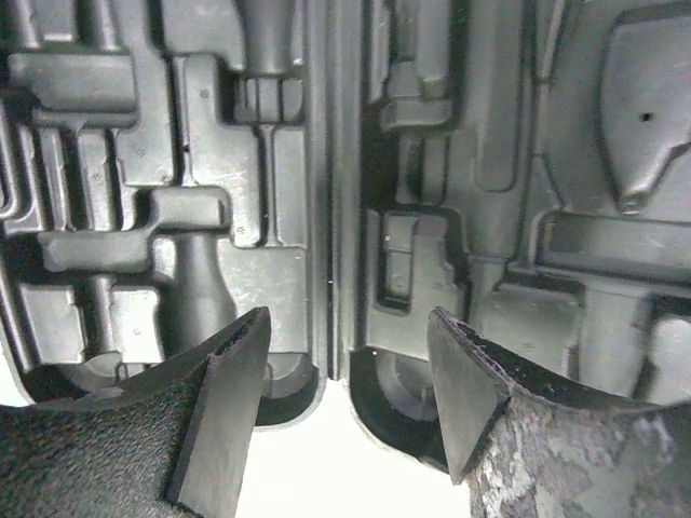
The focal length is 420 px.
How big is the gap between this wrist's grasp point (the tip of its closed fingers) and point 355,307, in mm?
34

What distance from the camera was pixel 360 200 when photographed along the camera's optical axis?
17.1 centimetres

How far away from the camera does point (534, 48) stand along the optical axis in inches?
5.78

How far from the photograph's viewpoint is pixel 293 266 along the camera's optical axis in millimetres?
185

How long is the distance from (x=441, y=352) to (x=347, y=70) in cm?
10.9

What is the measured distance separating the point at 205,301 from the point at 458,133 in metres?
0.137

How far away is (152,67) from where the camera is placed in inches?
6.53

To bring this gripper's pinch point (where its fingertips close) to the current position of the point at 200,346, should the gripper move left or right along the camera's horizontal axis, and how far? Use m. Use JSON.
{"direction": "left", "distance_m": 0.036}

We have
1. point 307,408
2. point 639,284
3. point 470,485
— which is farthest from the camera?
point 307,408

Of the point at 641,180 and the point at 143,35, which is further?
the point at 143,35

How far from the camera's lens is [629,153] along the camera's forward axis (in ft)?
0.455

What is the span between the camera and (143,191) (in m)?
0.184

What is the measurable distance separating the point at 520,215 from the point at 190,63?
0.142 meters

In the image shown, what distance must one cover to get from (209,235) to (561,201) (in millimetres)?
147

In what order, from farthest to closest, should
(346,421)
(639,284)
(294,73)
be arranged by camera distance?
(346,421) → (294,73) → (639,284)

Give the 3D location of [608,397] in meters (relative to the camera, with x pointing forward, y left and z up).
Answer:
(0.070, -0.043, -0.022)

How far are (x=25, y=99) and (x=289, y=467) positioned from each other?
22.9cm

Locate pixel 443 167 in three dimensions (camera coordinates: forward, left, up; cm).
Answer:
(17.1, -3.8, 3.9)

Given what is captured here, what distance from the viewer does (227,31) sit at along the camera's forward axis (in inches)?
6.45

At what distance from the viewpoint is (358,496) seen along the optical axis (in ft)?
0.795

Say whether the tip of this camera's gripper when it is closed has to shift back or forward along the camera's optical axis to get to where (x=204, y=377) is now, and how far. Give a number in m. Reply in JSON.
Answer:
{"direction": "back", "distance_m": 0.064}

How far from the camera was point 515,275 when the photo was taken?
169 mm

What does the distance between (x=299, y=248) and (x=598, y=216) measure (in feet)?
0.380

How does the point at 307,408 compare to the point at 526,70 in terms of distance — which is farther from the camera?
the point at 307,408

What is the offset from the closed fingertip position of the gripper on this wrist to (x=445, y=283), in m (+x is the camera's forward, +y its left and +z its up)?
(0.019, -0.039, 0.011)

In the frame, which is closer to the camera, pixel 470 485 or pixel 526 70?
pixel 470 485

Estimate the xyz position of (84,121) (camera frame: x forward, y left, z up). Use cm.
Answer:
(17.9, 11.3, 6.1)
